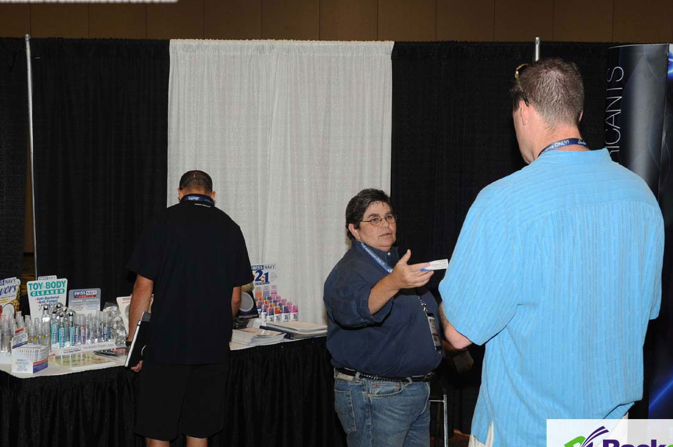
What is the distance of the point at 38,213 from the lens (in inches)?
166

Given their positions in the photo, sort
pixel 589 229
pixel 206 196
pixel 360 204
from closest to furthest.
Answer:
1. pixel 589 229
2. pixel 360 204
3. pixel 206 196

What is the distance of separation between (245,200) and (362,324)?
2357mm

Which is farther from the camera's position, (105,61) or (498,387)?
(105,61)

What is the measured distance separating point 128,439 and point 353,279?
5.02 ft

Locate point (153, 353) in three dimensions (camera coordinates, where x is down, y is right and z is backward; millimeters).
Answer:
(571, -804, -3078)

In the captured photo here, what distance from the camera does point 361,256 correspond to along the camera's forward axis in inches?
102

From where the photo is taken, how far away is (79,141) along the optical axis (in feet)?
14.1

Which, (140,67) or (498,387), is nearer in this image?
(498,387)

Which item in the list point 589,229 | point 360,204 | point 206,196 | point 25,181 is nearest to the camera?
point 589,229

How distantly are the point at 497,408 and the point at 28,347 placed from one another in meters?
2.25

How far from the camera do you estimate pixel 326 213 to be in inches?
181

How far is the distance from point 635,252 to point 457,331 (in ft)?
1.25

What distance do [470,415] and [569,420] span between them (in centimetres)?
315

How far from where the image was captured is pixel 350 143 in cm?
459

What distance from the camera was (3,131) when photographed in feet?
13.8

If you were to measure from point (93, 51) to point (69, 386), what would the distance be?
85.7 inches

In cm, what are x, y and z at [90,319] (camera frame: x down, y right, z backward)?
(47, -121, -344)

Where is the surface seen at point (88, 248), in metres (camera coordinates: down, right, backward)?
(0.16, -1.52, -4.31)

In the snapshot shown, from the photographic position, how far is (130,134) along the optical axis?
4.38 meters

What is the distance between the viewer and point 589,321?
137cm

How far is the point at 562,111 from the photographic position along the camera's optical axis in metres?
1.41

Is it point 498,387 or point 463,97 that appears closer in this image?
point 498,387
